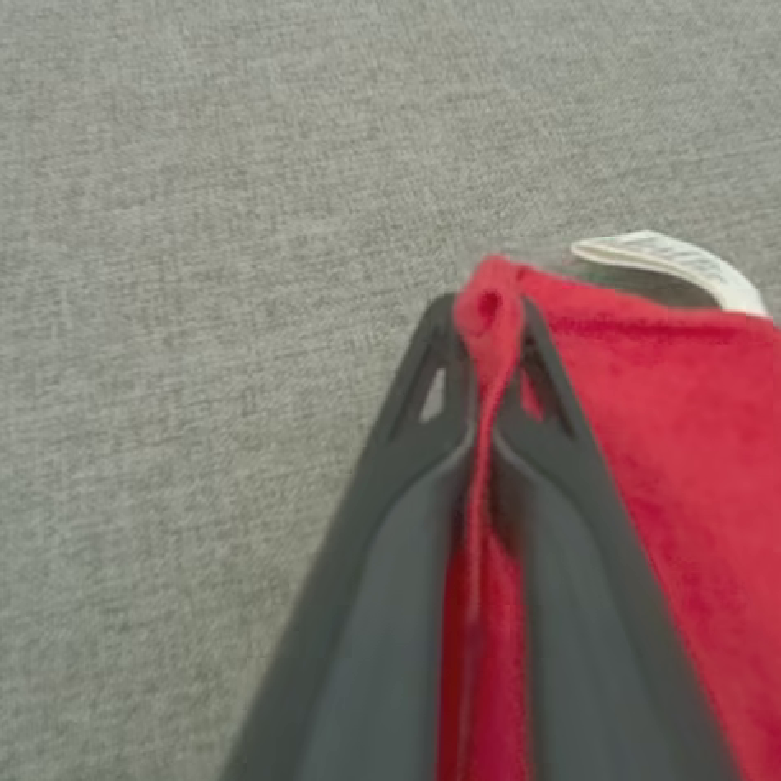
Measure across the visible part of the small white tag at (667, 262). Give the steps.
True size ≈ 3.0 cm
Endpoints: (598, 238), (760, 294)
Size in the image = √((760 − 598)² + (294 − 238)²) = 171 px
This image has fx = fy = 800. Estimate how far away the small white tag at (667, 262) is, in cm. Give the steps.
Distance from the camera = focal length × true size / size in the image = 800 × 3.0 / 171 = 14.0 cm
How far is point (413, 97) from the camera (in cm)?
16.6
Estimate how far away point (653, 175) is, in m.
0.156
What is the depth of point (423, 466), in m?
0.075
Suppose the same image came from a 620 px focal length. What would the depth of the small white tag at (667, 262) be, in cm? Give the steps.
Distance from the camera = focal length × true size / size in the image = 620 × 3.0 / 171 = 10.9 cm
